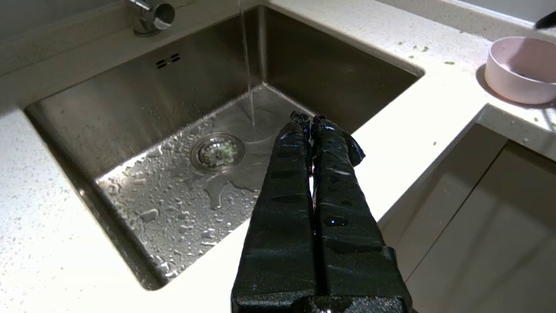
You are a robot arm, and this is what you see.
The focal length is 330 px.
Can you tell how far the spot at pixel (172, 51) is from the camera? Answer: 25.0 inches.
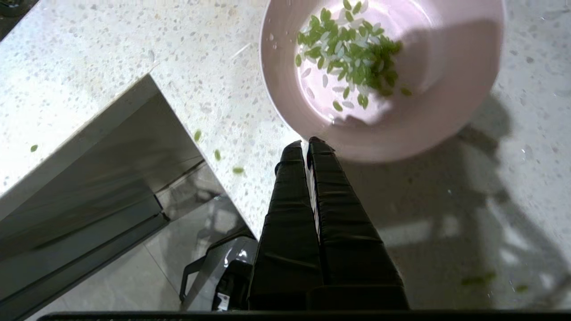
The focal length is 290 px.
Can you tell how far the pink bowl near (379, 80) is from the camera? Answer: 7.1 inches.
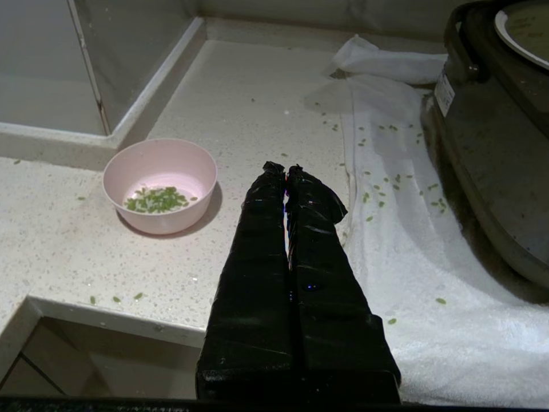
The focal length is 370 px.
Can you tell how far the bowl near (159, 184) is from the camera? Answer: 17.1 inches.
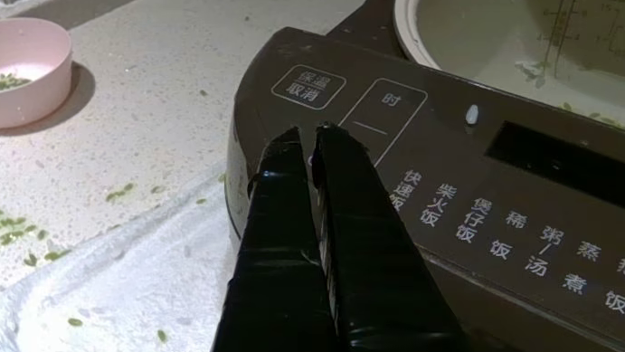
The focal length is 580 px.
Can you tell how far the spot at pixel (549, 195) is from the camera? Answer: 6.6 inches.
